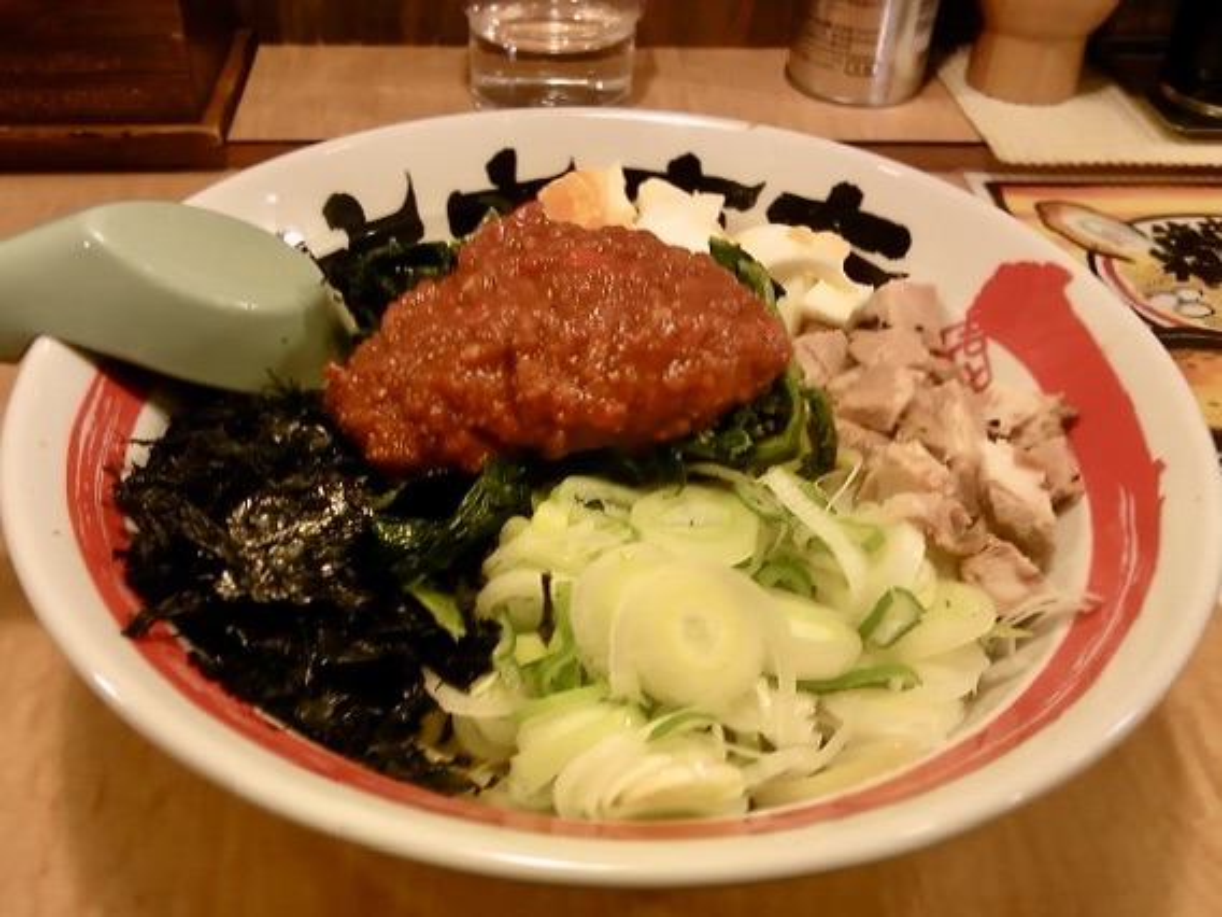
The camera sees the red chili paste at a depth of 0.36 m.
The diced chicken meat at column 945, row 440 has a depth from the camera of 0.38 m.
The crumbled nori appears at a camera distance of 0.34 m.
Of the pair the spot at column 261, row 577 and the spot at column 958, row 341, the one farther out is the spot at column 958, row 341.
The distance from the camera to the spot at column 1210, row 496 is 0.35 m.
Along the camera's viewing axis, the spot at column 508, row 323 is 0.36 m out.
